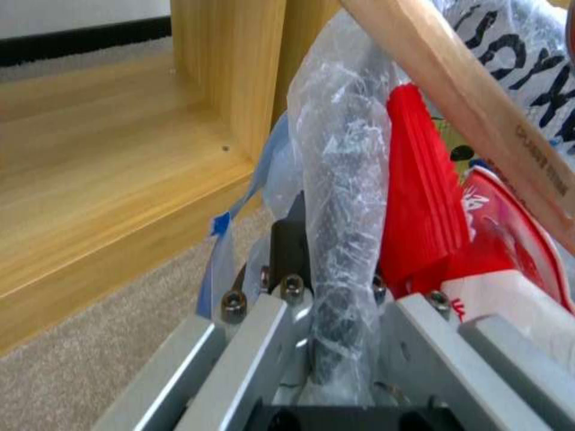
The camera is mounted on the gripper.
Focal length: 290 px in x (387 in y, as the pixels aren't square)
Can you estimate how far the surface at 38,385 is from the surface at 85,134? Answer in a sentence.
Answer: It comes to 32.7 centimeters.
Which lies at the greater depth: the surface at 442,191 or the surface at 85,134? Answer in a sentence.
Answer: The surface at 85,134 lies farther out.
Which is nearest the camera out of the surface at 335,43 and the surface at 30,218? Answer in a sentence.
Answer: The surface at 335,43 is closest.
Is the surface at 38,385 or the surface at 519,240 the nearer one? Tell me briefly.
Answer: Looks like the surface at 519,240.
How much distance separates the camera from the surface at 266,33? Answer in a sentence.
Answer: It's roughly 46.6 centimeters from the lens.
